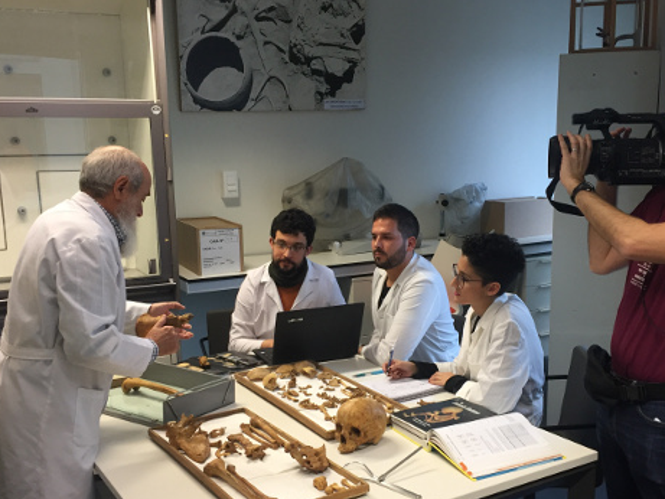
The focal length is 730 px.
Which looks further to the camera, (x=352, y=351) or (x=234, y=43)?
(x=234, y=43)

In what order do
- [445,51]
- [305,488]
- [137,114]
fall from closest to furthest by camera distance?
1. [305,488]
2. [137,114]
3. [445,51]

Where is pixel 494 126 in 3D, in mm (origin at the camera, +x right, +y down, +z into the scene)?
(1063, -809, 4836)

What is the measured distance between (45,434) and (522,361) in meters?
1.30

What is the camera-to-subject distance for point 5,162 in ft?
10.5

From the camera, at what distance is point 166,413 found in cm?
195

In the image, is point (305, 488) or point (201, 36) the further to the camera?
point (201, 36)

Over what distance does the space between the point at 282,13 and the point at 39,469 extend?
2864 mm

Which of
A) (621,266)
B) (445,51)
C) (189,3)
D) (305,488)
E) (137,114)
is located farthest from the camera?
(445,51)

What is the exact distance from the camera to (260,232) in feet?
13.6

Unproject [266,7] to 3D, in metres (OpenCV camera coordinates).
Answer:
(-0.35, -1.27, 3.95)

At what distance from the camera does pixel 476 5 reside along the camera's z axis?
464 centimetres

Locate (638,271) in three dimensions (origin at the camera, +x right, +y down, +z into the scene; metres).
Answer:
(0.74, 0.05, 1.75)

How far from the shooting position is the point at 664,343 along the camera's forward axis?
163 cm

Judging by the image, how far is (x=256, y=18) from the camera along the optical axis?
12.9ft

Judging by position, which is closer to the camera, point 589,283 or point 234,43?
point 589,283

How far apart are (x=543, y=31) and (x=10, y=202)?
3480 millimetres

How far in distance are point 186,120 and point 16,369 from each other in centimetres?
224

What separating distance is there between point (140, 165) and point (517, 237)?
2.95 meters

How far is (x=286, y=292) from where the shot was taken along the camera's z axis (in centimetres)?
294

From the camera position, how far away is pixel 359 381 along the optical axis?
2278 mm

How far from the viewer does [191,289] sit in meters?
3.41

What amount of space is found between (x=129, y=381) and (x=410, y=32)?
3023 mm
